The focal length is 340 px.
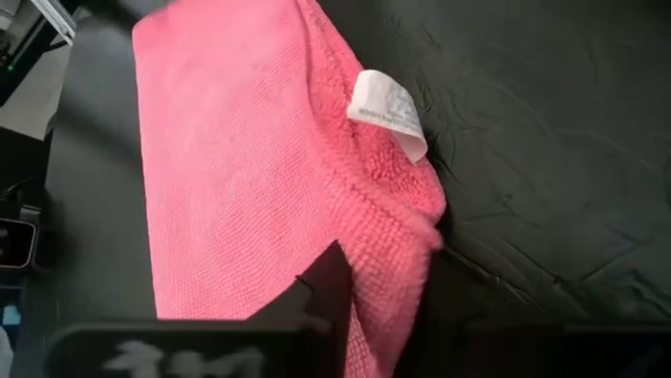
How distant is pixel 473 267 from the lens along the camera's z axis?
0.101m

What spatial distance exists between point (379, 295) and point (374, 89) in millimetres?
67

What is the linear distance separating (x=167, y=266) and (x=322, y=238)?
0.091 metres

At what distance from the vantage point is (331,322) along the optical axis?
5.9 centimetres

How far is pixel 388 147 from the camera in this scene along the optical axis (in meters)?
0.118

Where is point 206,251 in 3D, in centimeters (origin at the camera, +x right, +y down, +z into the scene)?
(-6.1, 2.8, 15.7)

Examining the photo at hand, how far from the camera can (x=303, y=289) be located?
0.069 m

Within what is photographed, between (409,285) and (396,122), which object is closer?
(409,285)

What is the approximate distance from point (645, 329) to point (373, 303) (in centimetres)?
5.9

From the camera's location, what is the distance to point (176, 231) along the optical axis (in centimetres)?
17.0

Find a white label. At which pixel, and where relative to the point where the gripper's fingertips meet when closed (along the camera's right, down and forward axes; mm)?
(388,110), offset (6, -45, 4)

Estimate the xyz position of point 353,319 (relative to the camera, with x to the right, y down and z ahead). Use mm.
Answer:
(4, 35, 92)

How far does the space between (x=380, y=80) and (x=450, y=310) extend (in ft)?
0.259

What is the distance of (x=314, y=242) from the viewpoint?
12.5cm

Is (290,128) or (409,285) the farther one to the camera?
(290,128)

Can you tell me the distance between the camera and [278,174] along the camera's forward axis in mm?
146

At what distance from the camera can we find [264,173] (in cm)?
15.0

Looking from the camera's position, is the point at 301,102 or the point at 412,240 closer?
the point at 412,240
